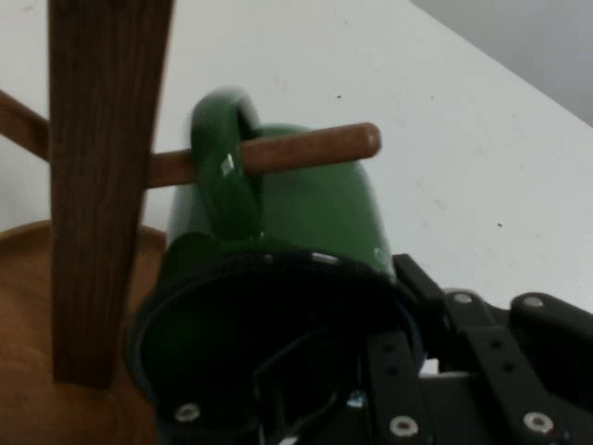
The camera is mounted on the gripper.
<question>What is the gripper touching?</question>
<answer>A green mug, it appears.</answer>
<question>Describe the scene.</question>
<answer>A green mug with a dark rim hangs by its handle from a wooden peg attached to an upright wooden post. A black gripper with visible screws reaches in at the mug's open end. Behind them are a white surface with a few dark specks and a rounded piece of brown wood at the lower left.</answer>
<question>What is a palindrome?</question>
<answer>It is a word or phrase that reads the same forwards and backwards, such as "level".</answer>
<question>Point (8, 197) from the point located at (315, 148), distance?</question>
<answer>Looks like 0.183 m.</answer>
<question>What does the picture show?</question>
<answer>A black gripper is at the rim of a green mug that hangs on a wooden peg above a white surface.</answer>
